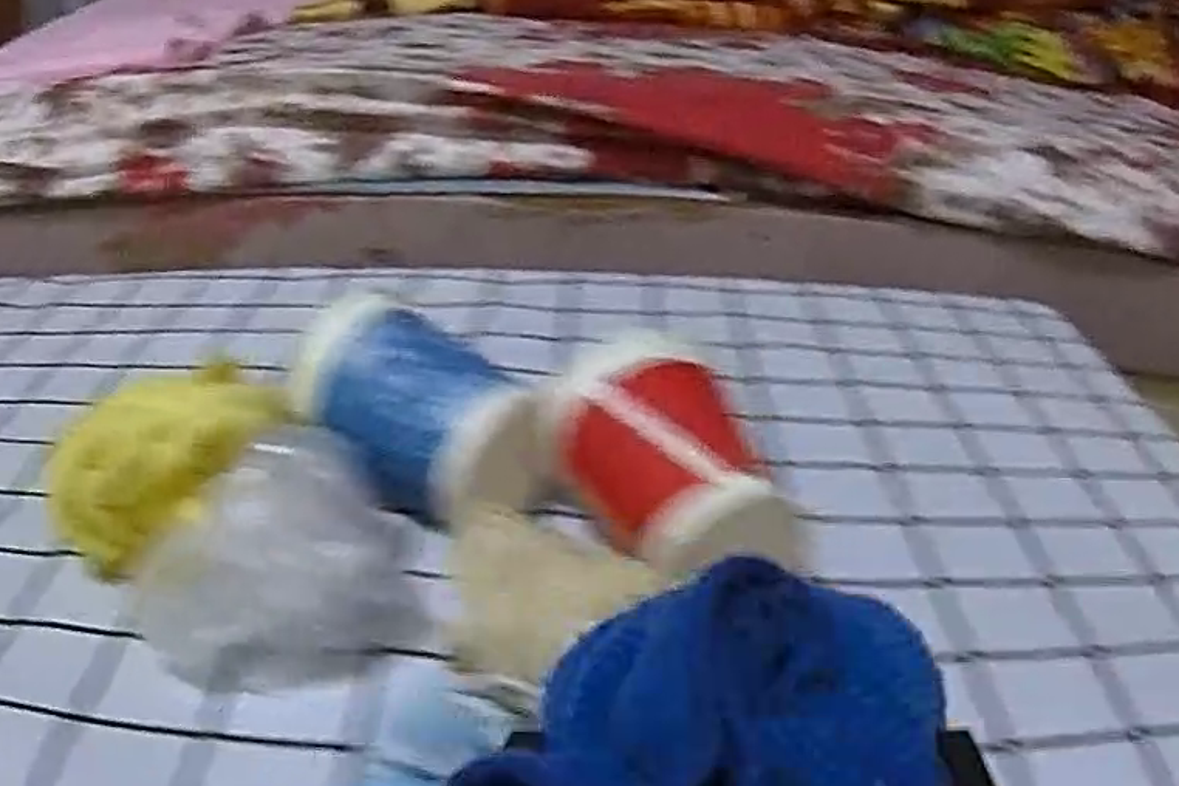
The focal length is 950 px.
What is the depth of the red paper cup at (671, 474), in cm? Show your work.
True size ≈ 5.3 cm
Edge pixels: (596, 519), (742, 433)
Size in the image = √((742 − 596)² + (519 − 433)²) = 169 px
Depth = focal length × true size ÷ size in the image = 950 × 5.3 ÷ 169 = 29.8 cm
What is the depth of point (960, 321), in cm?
54.3
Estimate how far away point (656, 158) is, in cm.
58.8
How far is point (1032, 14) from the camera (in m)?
1.245
